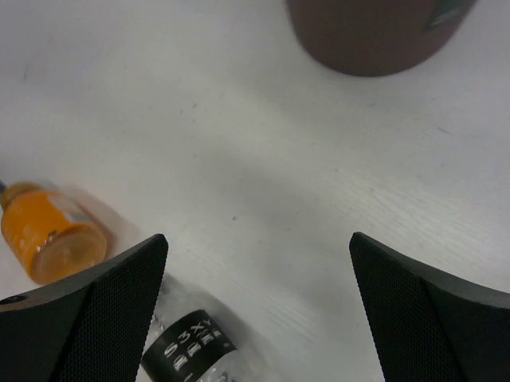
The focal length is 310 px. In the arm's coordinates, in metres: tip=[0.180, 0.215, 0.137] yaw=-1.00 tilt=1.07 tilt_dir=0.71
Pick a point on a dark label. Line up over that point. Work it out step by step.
Dark label: pixel (192, 345)
Spot straight below the gripper: (294, 242)
Error right in the picture ≈ -0.067 m
Error up in the picture ≈ -0.076 m
Picture right, in the arm's axes = (cos(yaw), sin(yaw)) = (cos(-1.00), sin(-1.00)) = (0.540, -0.841)
Picture up, in the arm's axes = (-sin(yaw), cos(yaw)) = (0.841, 0.540)
Move = error right · picture right + error up · picture up = -0.067 · (0.540, -0.841) + (-0.076) · (0.841, 0.540) = (-0.100, 0.015) m
Goal = tip + move = (0.180, 0.215) + (-0.100, 0.015) = (0.080, 0.230) m
Length of the move = √((-0.100)² + 0.015²) = 0.101 m
Already lined up (within 0.02 m)? 0.101 ≥ 0.02, so no
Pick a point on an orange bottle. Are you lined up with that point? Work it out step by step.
Orange bottle: pixel (56, 240)
Spot straight below the gripper: (294, 242)
Error right in the picture ≈ -0.181 m
Error up in the picture ≈ 0.000 m
Picture right, in the arm's axes = (cos(yaw), sin(yaw)) = (cos(-1.00), sin(-1.00)) = (0.540, -0.841)
Picture up, in the arm's axes = (-sin(yaw), cos(yaw)) = (0.841, 0.540)
Move = error right · picture right + error up · picture up = -0.181 · (0.540, -0.841) + 0.000 · (0.841, 0.540) = (-0.098, 0.152) m
Goal = tip + move = (0.180, 0.215) + (-0.098, 0.152) = (0.082, 0.367) m
Length of the move = √((-0.098)² + 0.152²) = 0.181 m
Lined up (within 0.02 m)? 0.181 ≥ 0.02, so no
